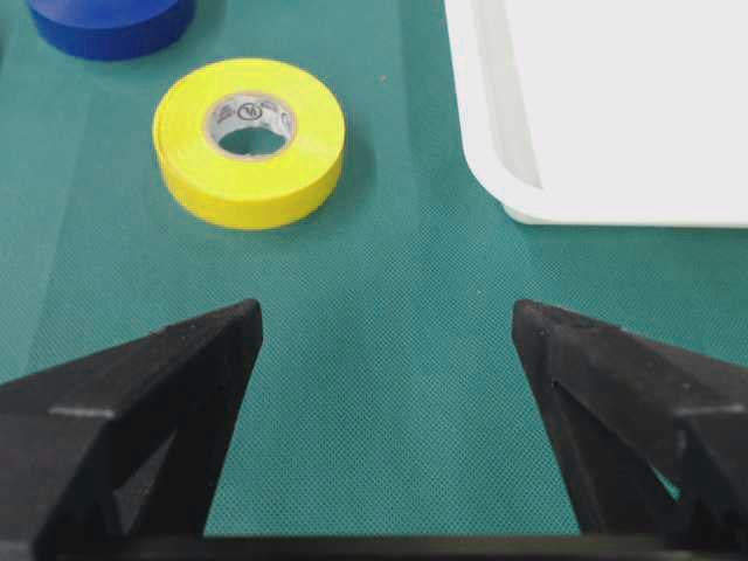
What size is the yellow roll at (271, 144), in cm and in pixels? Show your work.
True size ≈ 7.1 cm
Endpoints: (154, 144), (344, 144)
Apparent size = 344 − 154 = 190 px
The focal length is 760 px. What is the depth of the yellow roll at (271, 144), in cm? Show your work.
Distance = focal length × true size / apparent size = 760 × 7.1 / 190 = 28.4 cm
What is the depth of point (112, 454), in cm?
8.8
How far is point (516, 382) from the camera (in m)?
0.267
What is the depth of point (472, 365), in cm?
27.0
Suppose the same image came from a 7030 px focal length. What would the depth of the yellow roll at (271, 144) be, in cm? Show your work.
Distance = focal length × true size / apparent size = 7030 × 7.1 / 190 = 262.7 cm
